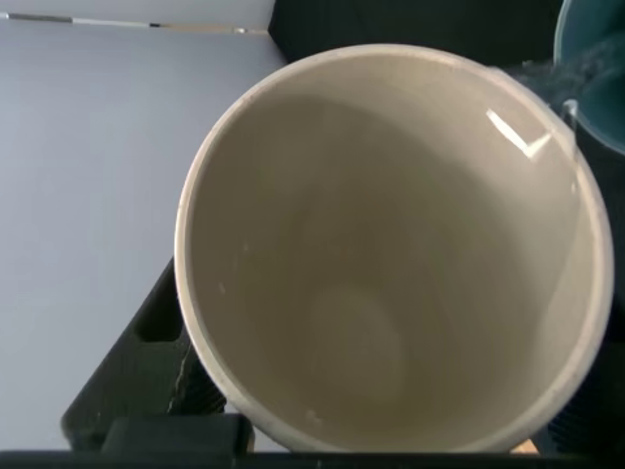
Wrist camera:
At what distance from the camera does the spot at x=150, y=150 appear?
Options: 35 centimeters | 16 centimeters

35 centimeters

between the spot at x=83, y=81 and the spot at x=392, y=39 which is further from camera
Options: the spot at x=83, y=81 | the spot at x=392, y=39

the spot at x=83, y=81

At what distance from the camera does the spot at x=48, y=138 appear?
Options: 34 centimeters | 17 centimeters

34 centimeters

